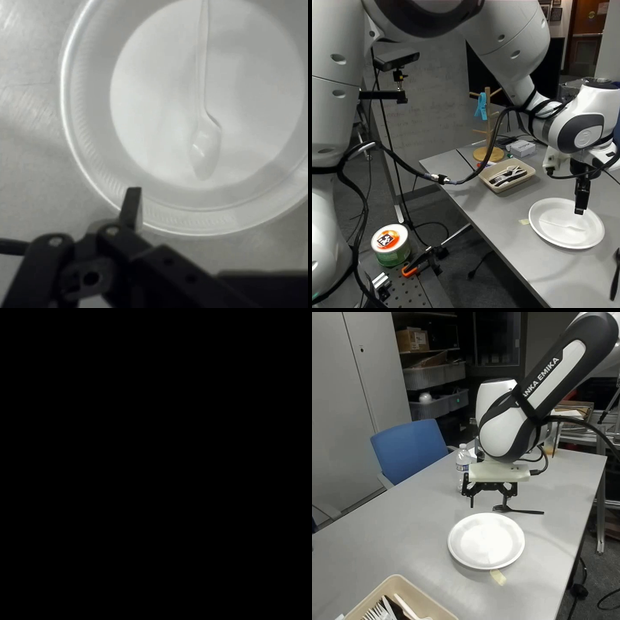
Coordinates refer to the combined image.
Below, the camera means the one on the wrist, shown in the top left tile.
The straight-line distance between pixel (4, 251) and the white spoon located at (206, 146) is 19.9 centimetres.
The photo places the white spoon located at (206, 146) at a depth of 26.6 centimetres.
Pixel (303, 189) is at a depth of 25.9 centimetres.
In this image, the depth of pixel (246, 105) is roughly 25.7 centimetres.
A straight line from pixel (107, 164) to pixel (246, 105) would be 12.1 centimetres long.
Of pixel (109, 107) and pixel (66, 59), the lower depth value goes to pixel (66, 59).
The z-distance from the camera to pixel (107, 164) is 26.4 centimetres.
